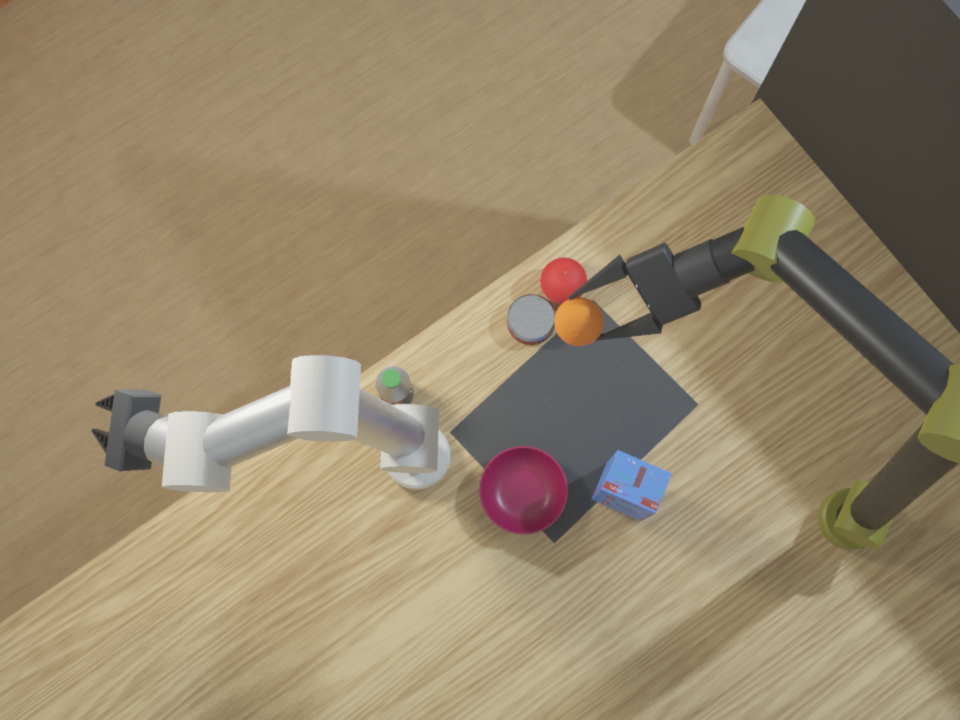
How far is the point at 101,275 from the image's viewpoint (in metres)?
2.768

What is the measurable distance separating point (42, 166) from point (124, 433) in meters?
1.686

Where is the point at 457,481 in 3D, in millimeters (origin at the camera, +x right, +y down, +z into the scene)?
(-38, 205, 1813)

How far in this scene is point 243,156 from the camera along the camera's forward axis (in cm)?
284.2

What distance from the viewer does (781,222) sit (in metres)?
1.318

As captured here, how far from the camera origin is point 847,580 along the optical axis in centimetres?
177.4

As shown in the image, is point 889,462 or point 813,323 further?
point 813,323

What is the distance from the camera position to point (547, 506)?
1.793 meters

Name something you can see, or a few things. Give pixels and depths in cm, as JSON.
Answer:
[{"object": "box", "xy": [631, 486], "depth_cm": 165.7}, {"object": "bowl", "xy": [523, 490], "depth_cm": 180.5}]

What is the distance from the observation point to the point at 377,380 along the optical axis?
68.87 inches

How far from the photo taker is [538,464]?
1804 mm

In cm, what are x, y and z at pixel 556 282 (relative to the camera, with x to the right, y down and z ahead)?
(12.9, -13.1, 181.7)

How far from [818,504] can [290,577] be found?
890 millimetres

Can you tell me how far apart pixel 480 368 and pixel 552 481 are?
23.2cm

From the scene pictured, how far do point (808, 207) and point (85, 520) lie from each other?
1.831m

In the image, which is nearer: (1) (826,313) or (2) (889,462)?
(1) (826,313)

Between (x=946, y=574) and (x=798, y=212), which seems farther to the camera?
(x=946, y=574)

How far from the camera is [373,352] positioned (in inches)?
107.10
